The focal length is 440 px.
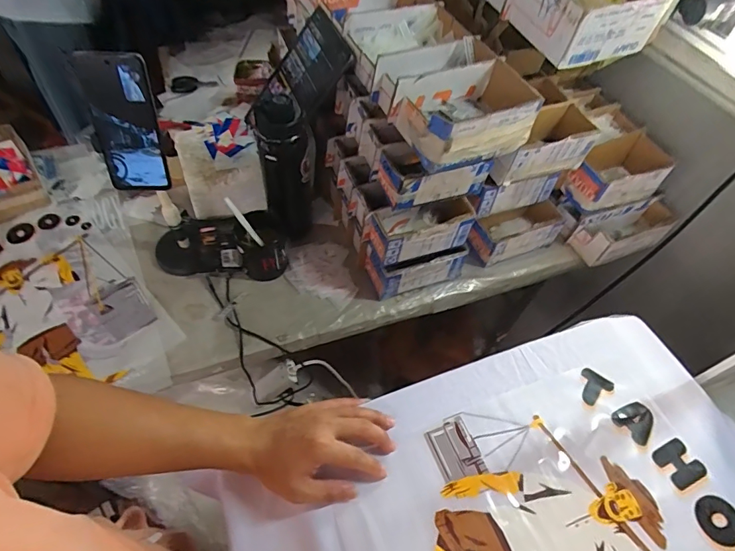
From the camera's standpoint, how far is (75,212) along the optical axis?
2.730 feet

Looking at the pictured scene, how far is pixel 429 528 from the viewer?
45.3 centimetres

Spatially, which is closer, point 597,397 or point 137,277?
point 597,397

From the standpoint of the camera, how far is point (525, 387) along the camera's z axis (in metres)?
0.56

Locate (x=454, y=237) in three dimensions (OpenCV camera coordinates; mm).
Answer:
(138, -61, 715)

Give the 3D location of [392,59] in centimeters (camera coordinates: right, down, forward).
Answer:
(3.3, -30.6, 63.0)

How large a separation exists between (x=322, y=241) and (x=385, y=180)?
204 millimetres

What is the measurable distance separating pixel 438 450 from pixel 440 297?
1.099 ft

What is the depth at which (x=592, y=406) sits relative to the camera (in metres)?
0.55

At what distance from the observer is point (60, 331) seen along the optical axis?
688 millimetres

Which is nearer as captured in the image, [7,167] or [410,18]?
[410,18]

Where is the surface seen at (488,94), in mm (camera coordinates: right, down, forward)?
(184, -277, 687)

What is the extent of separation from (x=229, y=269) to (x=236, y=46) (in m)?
0.86

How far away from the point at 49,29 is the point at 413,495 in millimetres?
1531

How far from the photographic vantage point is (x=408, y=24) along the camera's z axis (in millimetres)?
730

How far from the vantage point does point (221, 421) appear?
0.45 meters

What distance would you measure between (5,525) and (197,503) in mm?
695

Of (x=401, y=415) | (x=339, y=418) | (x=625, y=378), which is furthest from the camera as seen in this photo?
(x=625, y=378)

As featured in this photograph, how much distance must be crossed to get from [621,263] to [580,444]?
617mm

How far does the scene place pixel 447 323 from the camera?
1.56 m

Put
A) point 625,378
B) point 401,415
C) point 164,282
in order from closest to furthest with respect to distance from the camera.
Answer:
1. point 401,415
2. point 625,378
3. point 164,282

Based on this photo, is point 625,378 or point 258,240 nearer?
point 625,378

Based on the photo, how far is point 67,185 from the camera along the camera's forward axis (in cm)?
88.7
